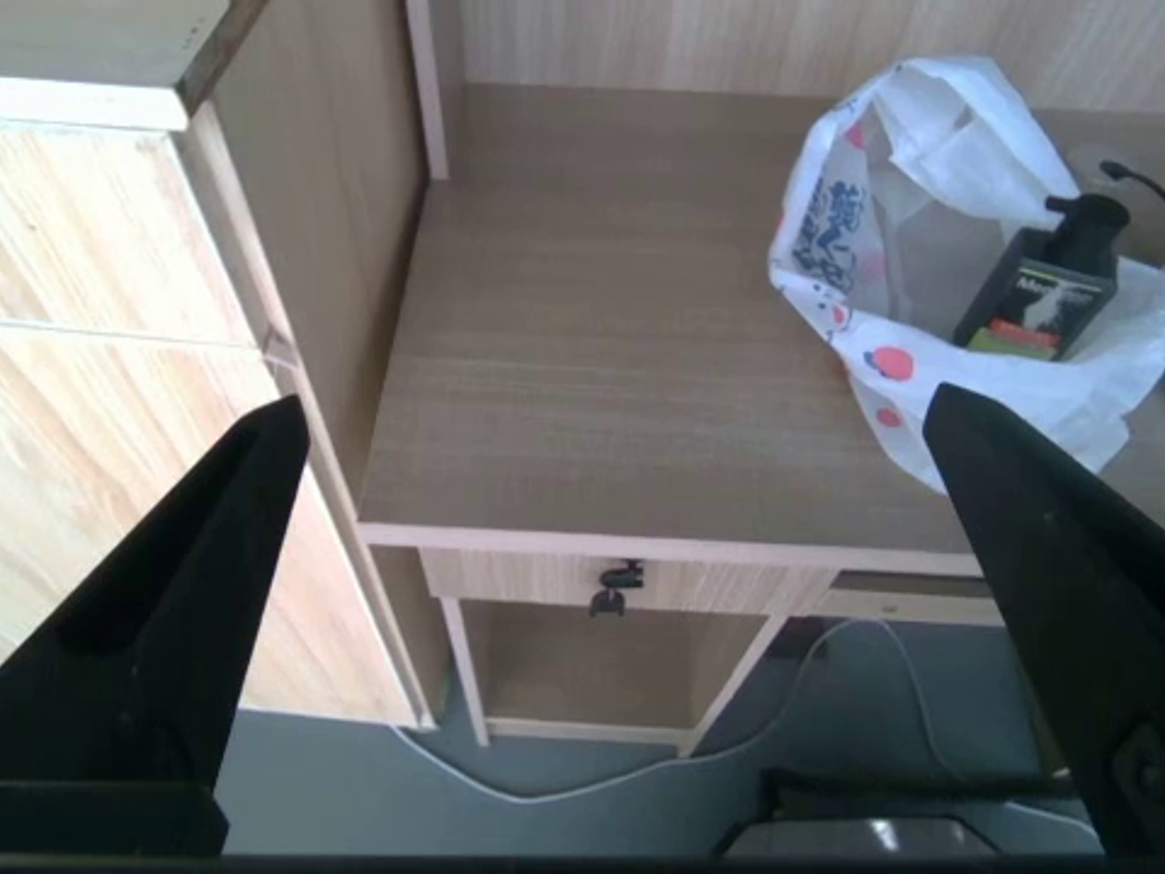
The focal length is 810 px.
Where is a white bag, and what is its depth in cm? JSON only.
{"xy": [930, 171], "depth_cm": 60.6}
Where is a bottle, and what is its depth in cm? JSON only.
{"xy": [1049, 287], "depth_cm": 49.9}
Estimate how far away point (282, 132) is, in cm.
39.9
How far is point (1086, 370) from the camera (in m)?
0.438
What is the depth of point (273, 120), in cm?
38.5
